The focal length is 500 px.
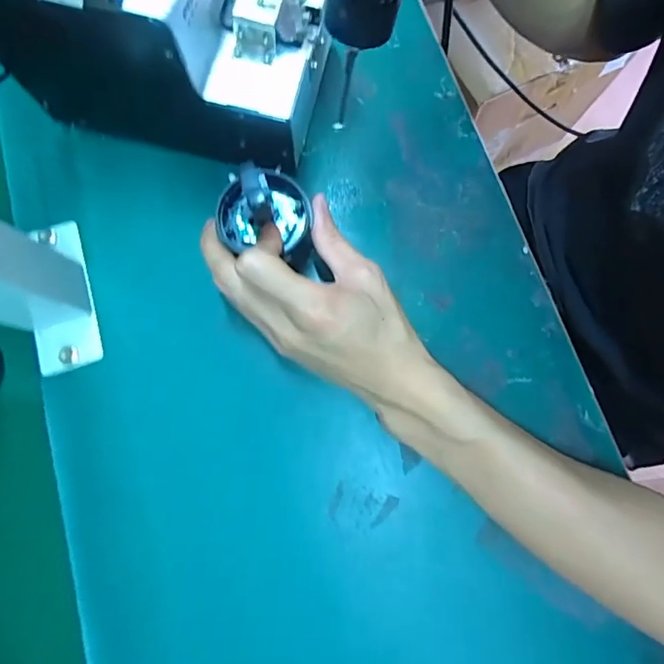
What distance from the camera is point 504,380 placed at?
344 millimetres

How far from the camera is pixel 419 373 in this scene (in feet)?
0.961

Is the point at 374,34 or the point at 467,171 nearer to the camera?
the point at 374,34

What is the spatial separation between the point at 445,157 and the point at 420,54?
0.091 metres

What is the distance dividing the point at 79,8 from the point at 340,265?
0.611ft

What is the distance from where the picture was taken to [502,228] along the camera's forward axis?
0.356 metres

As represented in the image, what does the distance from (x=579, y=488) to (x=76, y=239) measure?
0.358 m

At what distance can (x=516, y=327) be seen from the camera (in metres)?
0.351

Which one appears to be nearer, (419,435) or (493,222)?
(419,435)

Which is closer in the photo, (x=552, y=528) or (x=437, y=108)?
(x=552, y=528)

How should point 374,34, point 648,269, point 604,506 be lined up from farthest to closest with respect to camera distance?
point 648,269
point 604,506
point 374,34

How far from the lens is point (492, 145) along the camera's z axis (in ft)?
3.007

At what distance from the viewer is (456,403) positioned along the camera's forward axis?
293 mm

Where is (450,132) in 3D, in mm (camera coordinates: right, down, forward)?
(93, -157, 365)

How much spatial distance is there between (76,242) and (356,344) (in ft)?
0.709

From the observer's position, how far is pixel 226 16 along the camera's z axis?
0.952 ft

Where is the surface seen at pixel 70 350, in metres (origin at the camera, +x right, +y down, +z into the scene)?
(-0.168, 0.009, 0.338)

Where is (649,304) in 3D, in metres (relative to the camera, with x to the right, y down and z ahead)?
(0.237, -0.022, 0.358)

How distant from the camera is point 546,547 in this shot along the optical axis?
0.299 metres

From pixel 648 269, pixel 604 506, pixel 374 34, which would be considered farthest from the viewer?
pixel 648 269

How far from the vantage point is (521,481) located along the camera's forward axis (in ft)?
0.954

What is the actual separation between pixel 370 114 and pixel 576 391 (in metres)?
0.252

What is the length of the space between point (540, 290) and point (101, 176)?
0.331 metres
